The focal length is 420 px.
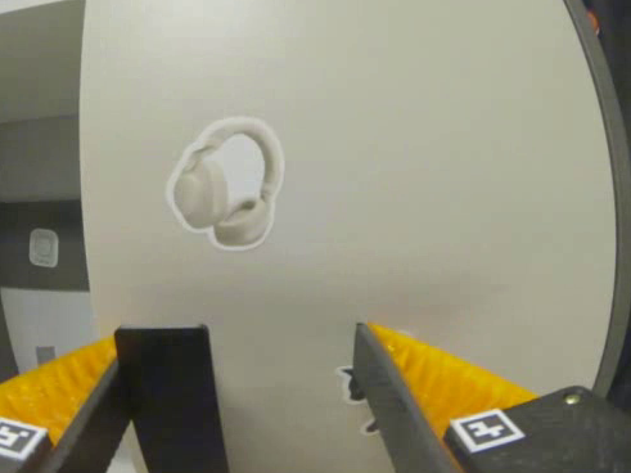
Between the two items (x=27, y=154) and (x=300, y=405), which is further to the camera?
(x=27, y=154)

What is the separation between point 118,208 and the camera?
0.454 feet

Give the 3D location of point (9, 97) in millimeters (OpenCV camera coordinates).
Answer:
(-297, -143, 300)

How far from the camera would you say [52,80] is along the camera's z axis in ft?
0.920

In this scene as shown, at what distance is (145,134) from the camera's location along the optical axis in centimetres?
13.8

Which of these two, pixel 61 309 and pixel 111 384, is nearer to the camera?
pixel 111 384

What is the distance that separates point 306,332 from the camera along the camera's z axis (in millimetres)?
155

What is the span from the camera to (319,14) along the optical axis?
14.6 cm

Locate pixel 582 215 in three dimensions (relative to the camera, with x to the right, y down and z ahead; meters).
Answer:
(0.134, -0.004, 0.176)

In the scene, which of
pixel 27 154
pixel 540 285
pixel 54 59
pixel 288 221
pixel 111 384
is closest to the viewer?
pixel 111 384

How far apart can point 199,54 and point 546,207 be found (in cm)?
16.9

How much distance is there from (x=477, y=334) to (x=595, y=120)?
5.34 inches

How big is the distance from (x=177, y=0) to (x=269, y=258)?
0.407 feet

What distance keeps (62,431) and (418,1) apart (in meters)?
0.219

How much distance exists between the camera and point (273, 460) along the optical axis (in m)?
0.159

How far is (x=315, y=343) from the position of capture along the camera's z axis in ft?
0.512

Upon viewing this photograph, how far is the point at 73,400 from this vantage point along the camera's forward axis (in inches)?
3.71

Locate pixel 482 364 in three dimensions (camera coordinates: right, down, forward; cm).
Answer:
(7.7, 6.9, 17.2)

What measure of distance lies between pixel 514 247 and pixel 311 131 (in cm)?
10.5

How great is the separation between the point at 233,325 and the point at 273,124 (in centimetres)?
8.7

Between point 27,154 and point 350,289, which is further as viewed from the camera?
point 27,154

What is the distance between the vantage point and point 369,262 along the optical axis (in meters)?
0.157

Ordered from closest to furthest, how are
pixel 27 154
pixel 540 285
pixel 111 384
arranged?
pixel 111 384 → pixel 540 285 → pixel 27 154
